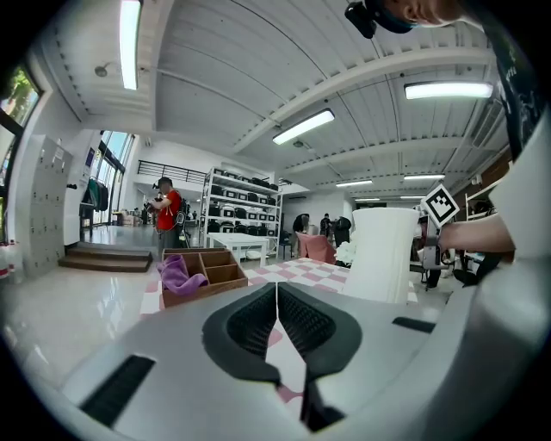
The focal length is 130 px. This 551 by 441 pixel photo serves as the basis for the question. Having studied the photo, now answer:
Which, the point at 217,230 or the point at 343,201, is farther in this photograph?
the point at 343,201

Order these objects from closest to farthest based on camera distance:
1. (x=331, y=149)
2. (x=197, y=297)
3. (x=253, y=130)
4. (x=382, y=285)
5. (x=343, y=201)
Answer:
(x=382, y=285), (x=197, y=297), (x=253, y=130), (x=331, y=149), (x=343, y=201)

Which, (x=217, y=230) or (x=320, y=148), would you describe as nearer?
(x=217, y=230)

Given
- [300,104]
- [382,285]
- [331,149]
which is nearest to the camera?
[382,285]

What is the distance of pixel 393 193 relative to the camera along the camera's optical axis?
4.179 metres

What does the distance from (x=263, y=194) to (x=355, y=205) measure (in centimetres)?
394.6

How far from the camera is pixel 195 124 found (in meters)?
2.084

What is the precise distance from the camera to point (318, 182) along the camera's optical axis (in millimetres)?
4768

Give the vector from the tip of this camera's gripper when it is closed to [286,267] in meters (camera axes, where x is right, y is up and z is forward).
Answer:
(0.045, -0.178, 0.496)

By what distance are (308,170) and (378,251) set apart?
443.7cm

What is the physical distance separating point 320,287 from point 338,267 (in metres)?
0.288

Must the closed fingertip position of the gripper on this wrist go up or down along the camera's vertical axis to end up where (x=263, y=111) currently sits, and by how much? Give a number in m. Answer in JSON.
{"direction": "up", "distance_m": 1.923}

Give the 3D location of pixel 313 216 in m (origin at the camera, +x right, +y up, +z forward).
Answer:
(1.525, 0.125, 5.012)

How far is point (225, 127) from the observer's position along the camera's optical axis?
229.2 cm

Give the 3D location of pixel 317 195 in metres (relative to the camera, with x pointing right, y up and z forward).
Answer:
(1.658, 0.976, 4.940)

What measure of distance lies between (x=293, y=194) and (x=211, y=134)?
380.7 cm

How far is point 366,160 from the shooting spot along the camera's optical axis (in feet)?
9.579

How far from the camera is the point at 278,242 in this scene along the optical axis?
3.575 meters

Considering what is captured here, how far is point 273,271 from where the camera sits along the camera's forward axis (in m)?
0.536

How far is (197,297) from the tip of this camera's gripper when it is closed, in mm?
222

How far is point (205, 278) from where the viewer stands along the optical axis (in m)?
0.235

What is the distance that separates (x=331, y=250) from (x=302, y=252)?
1.714ft

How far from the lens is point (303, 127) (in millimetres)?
1734

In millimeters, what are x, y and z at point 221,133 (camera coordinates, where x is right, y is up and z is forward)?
(-1192, 1937, 2465)

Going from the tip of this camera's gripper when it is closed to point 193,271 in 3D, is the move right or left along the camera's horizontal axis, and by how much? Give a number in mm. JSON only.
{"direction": "left", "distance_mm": 230}

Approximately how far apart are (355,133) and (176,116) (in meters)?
3.536

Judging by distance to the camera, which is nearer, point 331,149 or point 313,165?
point 331,149
